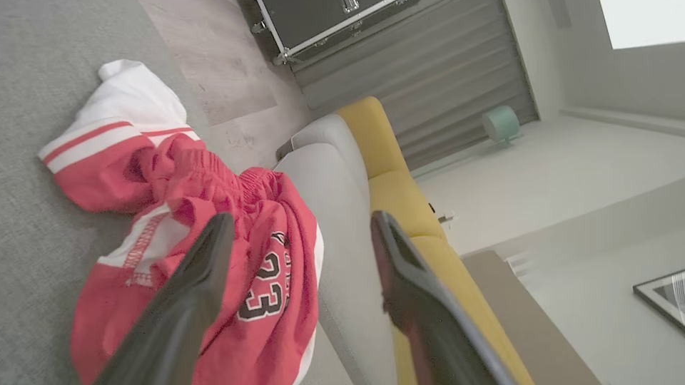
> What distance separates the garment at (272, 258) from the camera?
roughly 185 mm
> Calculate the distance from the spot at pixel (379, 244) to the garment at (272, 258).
roughly 102 mm
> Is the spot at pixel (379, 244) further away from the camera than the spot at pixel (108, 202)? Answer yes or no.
no
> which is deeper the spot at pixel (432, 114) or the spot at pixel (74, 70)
the spot at pixel (432, 114)
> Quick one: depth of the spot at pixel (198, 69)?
roughly 1272 mm
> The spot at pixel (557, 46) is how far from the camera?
roughly 3299 mm
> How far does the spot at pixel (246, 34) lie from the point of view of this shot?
roughly 2186 mm
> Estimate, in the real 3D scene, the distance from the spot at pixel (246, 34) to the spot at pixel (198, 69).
roughly 1067 mm
